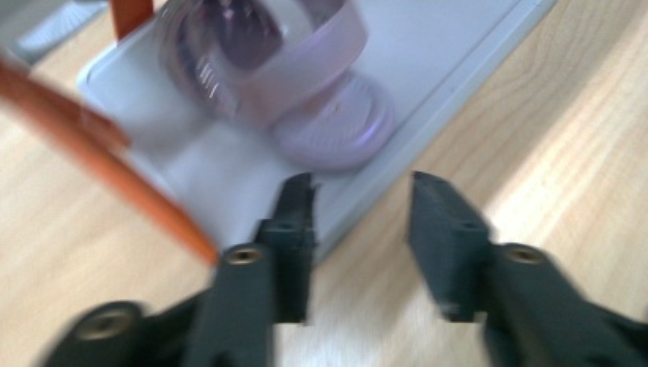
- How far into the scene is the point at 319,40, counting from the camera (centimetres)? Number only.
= 13.6
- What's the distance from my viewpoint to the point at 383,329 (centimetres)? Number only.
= 13.1
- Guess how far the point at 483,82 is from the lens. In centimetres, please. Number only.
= 16.9
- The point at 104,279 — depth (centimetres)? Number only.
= 18.1
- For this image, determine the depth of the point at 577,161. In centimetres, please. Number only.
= 13.8
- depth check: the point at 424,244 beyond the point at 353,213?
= No
